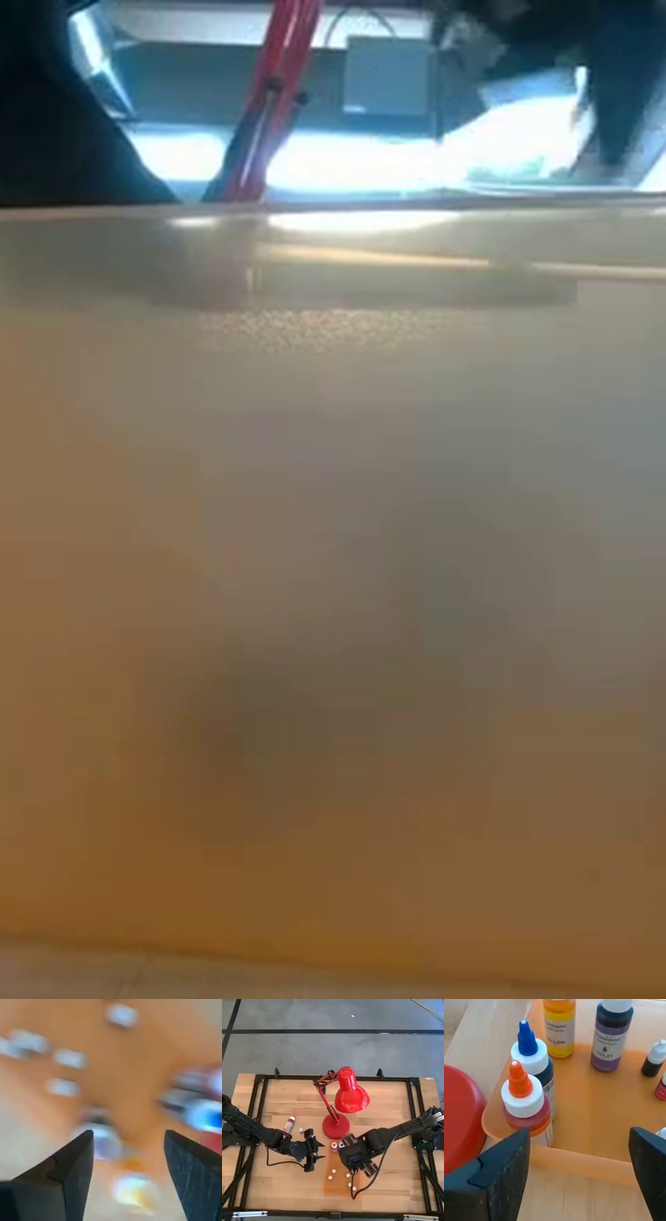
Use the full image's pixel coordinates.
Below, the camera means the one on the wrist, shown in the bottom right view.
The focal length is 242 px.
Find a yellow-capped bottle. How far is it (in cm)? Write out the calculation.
Position in the image: (557, 1011)
Edge pixels: (544, 1008), (575, 1008)
Span in pixels = 575 - 544 = 31 px
Real span ≈ 3.2 cm
Depth = focal length * real span / span in pixels = 242 * 3.2 / 31 = 25.0 cm
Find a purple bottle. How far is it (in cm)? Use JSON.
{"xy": [612, 1021], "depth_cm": 22.8}
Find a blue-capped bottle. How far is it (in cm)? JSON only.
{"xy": [530, 1056], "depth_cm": 17.4}
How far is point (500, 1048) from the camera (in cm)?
31.9
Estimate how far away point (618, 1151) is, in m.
0.231
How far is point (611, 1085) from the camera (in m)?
0.276
